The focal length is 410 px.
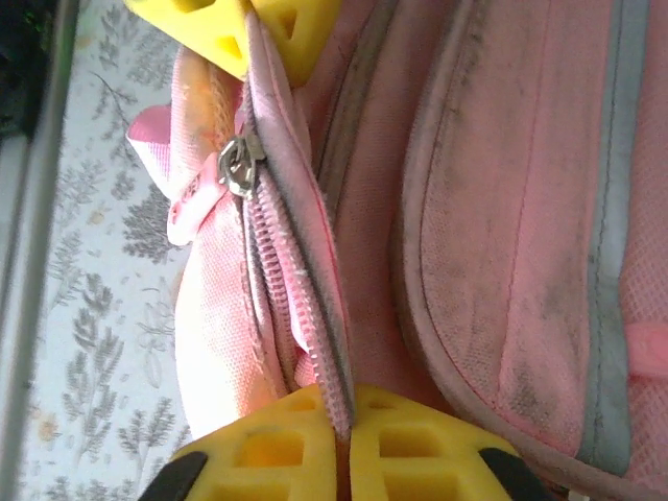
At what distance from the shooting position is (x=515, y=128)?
11.4cm

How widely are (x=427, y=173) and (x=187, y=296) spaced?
0.065 metres

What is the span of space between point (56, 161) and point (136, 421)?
20.1 centimetres

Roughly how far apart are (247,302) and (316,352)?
23 millimetres

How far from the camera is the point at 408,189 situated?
0.318ft

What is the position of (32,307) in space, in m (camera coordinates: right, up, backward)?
(-0.197, -0.037, -0.260)

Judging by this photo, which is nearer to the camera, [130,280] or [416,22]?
[416,22]

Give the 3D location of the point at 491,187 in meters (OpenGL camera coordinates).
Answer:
(0.041, 0.017, -0.107)

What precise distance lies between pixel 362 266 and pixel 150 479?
0.190 metres

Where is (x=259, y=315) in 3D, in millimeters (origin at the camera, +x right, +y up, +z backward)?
(-16, -14, -85)

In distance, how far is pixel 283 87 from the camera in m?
0.087

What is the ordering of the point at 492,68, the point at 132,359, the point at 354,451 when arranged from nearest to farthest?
the point at 354,451 < the point at 492,68 < the point at 132,359

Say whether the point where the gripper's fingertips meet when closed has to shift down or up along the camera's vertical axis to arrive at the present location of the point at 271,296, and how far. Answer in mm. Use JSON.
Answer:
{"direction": "up", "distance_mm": 26}

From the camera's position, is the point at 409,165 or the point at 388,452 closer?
the point at 388,452

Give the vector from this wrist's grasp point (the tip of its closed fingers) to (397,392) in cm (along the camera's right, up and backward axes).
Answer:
(1.3, 0.1, -0.4)

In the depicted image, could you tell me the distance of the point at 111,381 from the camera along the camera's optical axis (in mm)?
233

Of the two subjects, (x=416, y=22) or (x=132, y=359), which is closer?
(x=416, y=22)

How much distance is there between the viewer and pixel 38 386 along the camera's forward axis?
0.792 feet

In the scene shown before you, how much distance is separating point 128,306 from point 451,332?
217mm

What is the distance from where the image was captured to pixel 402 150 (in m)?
0.112

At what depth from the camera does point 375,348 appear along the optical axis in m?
0.098

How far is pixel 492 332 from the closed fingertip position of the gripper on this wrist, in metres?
0.039

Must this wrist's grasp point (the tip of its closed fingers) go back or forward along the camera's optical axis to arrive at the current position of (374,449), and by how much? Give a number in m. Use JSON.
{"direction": "back", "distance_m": 0.030}

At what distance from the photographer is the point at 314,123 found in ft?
0.356

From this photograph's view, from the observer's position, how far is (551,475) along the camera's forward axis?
8.5cm

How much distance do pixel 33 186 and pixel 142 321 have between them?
5.87 inches

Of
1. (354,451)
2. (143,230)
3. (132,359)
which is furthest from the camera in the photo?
(143,230)
